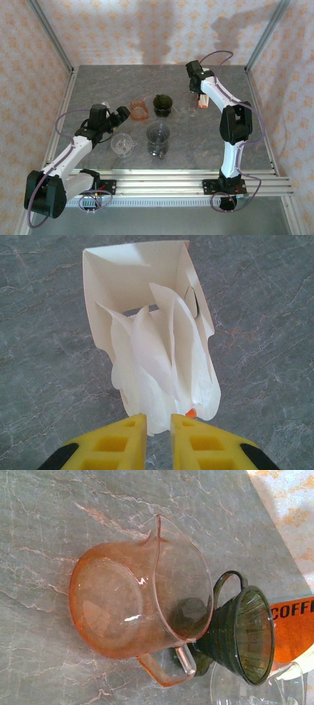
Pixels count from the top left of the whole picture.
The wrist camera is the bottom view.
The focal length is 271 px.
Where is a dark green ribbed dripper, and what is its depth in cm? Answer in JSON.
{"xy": [242, 636], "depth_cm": 32.6}
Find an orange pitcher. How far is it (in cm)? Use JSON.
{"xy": [133, 601], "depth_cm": 22.5}
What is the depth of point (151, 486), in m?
0.307
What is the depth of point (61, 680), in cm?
21.6
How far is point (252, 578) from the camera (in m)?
0.490
